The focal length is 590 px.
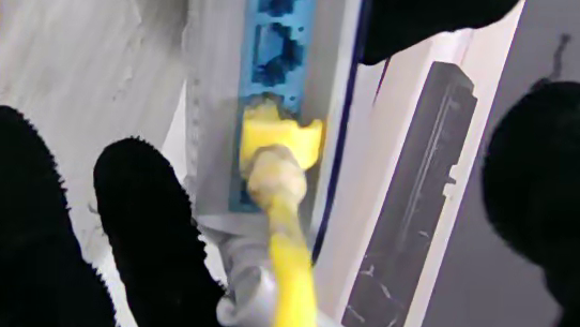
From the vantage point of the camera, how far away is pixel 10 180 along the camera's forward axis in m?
0.089

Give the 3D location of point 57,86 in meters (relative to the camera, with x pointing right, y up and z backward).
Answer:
(-0.068, 0.023, -0.162)

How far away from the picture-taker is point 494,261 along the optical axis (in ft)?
1.804

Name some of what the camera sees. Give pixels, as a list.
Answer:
- blue port strip [278, 10]
- yellow Ethernet plug [274, 135]

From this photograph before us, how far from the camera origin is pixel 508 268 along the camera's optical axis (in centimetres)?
54.6

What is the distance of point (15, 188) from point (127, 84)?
0.372 ft

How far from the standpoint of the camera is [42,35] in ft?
0.499

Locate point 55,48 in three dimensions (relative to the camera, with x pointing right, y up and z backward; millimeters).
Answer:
(-68, 33, -158)

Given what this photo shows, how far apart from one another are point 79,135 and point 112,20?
39 mm

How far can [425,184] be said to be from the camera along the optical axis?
0.584m

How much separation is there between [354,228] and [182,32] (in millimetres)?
377

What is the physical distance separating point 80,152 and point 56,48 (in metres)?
0.037

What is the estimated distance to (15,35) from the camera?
14.2cm

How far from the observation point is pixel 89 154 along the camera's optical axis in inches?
7.25

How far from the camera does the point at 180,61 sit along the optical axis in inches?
8.93
